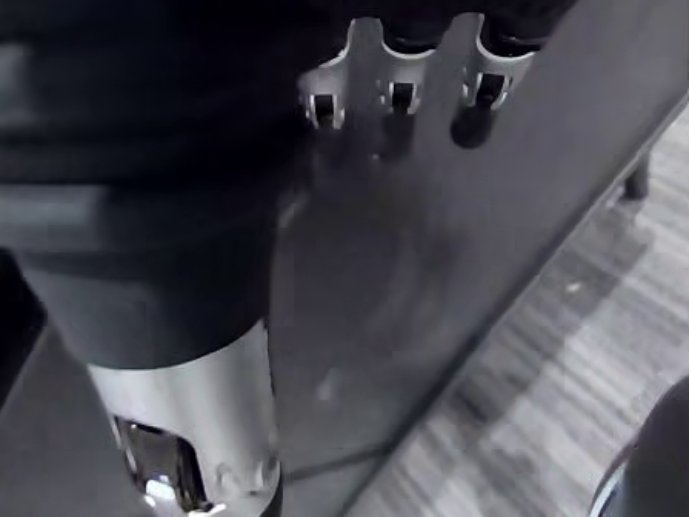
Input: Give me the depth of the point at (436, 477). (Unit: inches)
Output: Approximately 26.3 in.
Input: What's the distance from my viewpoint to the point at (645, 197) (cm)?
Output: Approximately 58.3 cm.
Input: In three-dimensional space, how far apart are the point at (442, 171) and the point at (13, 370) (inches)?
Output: Approximately 5.1 in.
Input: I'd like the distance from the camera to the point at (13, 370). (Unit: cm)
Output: Approximately 8.8 cm.
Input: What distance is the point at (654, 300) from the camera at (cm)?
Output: Approximately 55.9 cm.
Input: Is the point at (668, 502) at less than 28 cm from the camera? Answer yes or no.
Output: Yes.
